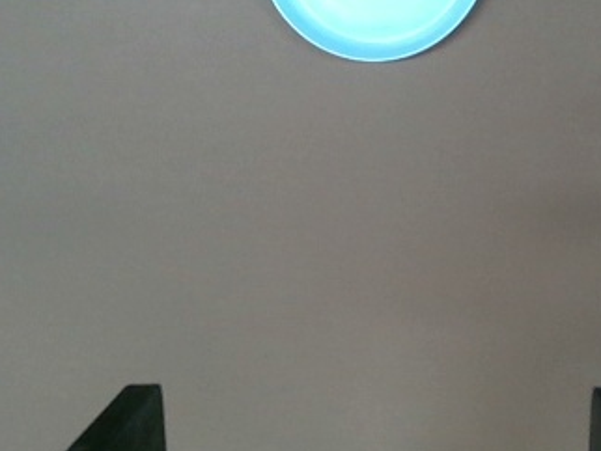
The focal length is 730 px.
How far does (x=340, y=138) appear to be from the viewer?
0.615 metres

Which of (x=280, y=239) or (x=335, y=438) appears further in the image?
(x=335, y=438)

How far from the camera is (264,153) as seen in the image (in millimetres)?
636

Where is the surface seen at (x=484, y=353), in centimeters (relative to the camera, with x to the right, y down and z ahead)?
(16.4, 11.4, 64.0)

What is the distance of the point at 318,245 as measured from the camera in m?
0.648

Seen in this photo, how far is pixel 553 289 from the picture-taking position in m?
0.607

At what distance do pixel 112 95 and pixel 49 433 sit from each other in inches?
13.60

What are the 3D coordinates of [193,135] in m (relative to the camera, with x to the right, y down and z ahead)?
(-0.091, -0.080, 0.647)

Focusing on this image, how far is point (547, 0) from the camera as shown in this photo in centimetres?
53.9

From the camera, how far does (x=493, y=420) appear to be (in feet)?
2.154

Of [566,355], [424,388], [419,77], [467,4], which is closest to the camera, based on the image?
[467,4]

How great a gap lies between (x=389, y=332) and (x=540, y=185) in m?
0.190

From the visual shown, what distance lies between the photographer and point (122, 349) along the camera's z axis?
28.64 inches

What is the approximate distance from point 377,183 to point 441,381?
191 millimetres

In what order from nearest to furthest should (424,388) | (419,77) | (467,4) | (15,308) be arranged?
(467,4)
(419,77)
(424,388)
(15,308)

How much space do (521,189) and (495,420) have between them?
0.218 metres

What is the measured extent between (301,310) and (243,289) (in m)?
0.056

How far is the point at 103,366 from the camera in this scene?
0.738 m

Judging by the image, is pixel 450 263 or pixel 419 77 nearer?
pixel 419 77

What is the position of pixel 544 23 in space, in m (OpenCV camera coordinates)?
(0.194, -0.161, 0.545)

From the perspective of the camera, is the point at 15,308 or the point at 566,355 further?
the point at 15,308

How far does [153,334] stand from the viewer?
715mm

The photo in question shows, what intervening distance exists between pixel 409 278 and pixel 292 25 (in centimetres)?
23.9
